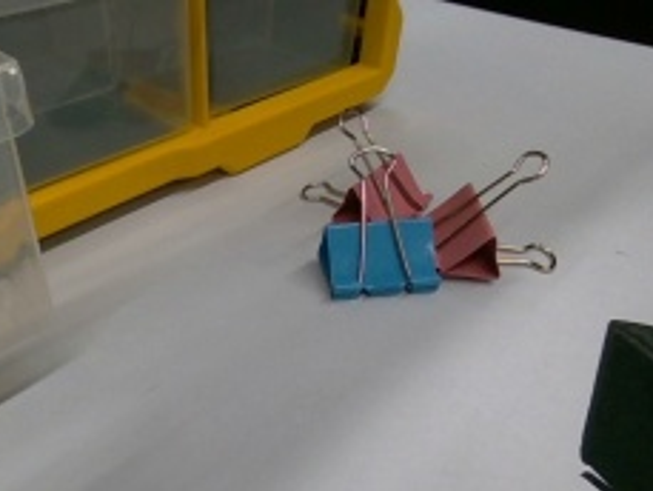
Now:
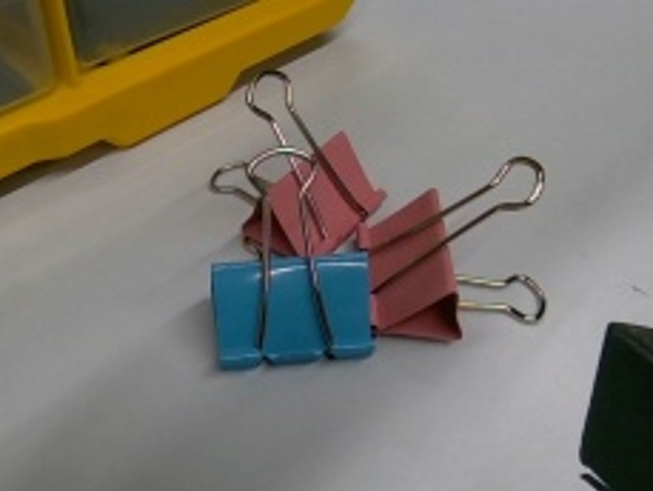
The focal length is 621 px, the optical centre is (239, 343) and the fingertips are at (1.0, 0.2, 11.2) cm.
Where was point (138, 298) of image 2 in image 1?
[263, 262]
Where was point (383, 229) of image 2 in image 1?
[435, 213]
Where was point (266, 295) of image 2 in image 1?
[363, 247]
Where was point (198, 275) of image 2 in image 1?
[302, 248]
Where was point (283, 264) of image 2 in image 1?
[374, 223]
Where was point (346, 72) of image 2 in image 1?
[390, 126]
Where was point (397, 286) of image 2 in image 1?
[452, 243]
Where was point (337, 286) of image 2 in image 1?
[412, 236]
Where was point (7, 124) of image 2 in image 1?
[158, 150]
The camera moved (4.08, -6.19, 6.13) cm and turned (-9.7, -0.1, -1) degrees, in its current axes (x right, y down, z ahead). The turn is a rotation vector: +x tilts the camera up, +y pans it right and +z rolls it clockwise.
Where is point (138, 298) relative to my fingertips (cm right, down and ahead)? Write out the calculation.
Same point in image 1: (263, 262)
Lens distortion: small
With the camera's turn undone = (263, 262) rotated by (9.7, 0.1, 1) degrees = (267, 152)
Shift in y = 152 - 298 = -146 px
Pixels from centre = 152 - 343 = -191 px
Depth = (focal length * move down - pixels from centre * move ahead) / shift = (621 * (-6.19) - (-191) * 6.13) / (-146) = (-3843.99 - (-1170.83)) / (-146) = -2673.16 / (-146) = 18.3 cm
Right of the camera = (x - centre x) * depth / focal length = (138 - 239) * 18.3 / 621 = -3.0 cm
Down from the camera = (y - centre y) * depth / focal length = (298 - 343) * 18.3 / 621 = -1.3 cm
From the fingertips = (right, down, depth) - fingertips = (-3.0, -1.3, 18.3) - (1.0, 0.2, 11.2) = (-4.0, -1.5, 7.1) cm
Is that point where the fingertips would close? no
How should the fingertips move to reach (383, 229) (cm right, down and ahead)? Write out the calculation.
Same point in image 1: (435, 213)
Lens distortion: small
With the camera's turn undone = (435, 213) rotated by (9.7, 0.1, 1) degrees = (450, 102)
Shift in y = 102 - 229 = -127 px
Pixels from centre = 102 - 343 = -241 px
Depth = (focal length * move down - pixels from centre * move ahead) / shift = (621 * (-6.19) - (-241) * 6.13) / (-127) = (-3843.99 - (-1477.33)) / (-127) = -2366.66 / (-127) = 18.6 cm
Right of the camera = (x - centre x) * depth / focal length = (383 - 239) * 18.6 / 621 = 4.3 cm
Down from the camera = (y - centre y) * depth / focal length = (229 - 343) * 18.6 / 621 = -3.4 cm
From the fingertips = (right, down, depth) - fingertips = (4.3, -3.4, 18.6) - (1.0, 0.2, 11.2) = (3.3, -3.6, 7.4) cm
Is that point where the fingertips would close? no
